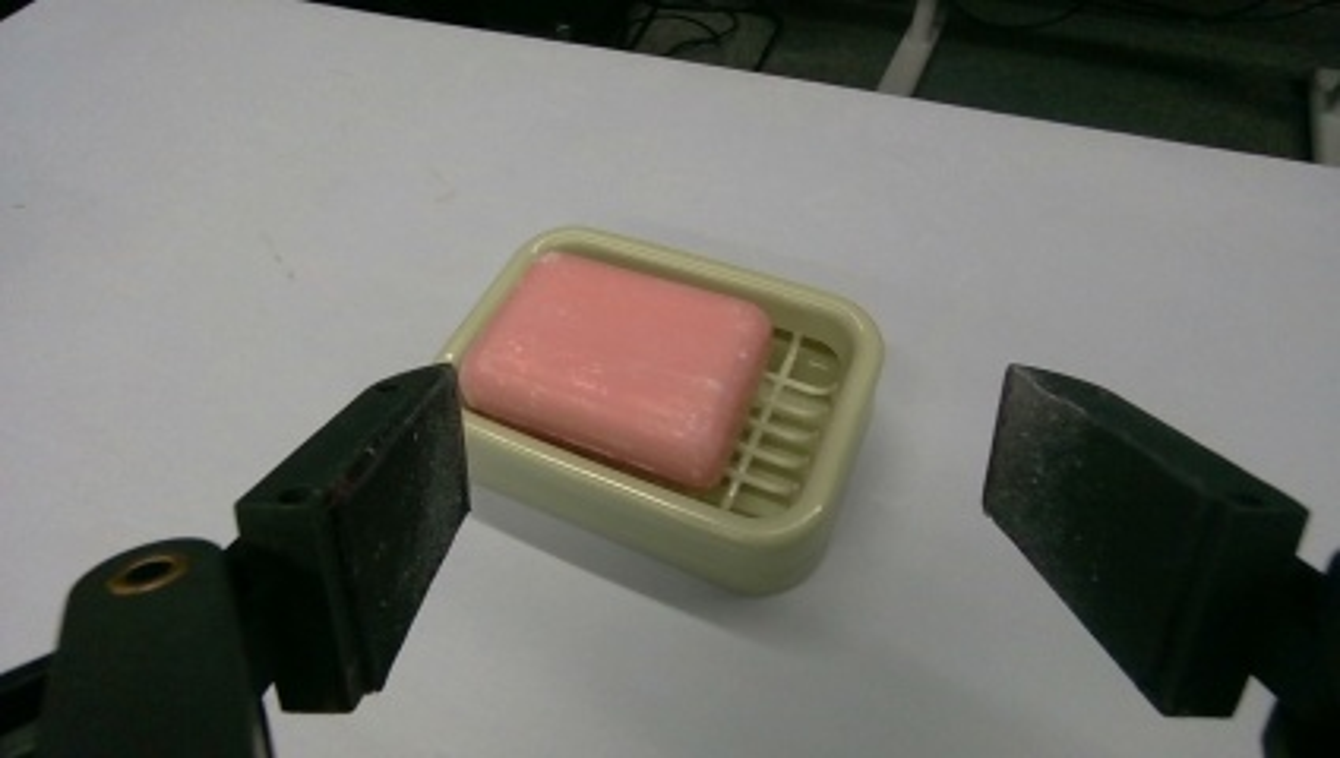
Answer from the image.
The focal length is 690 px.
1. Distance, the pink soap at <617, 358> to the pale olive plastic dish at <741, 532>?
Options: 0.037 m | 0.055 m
0.055 m
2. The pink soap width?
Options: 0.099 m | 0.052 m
0.052 m
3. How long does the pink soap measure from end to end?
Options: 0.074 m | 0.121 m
0.074 m
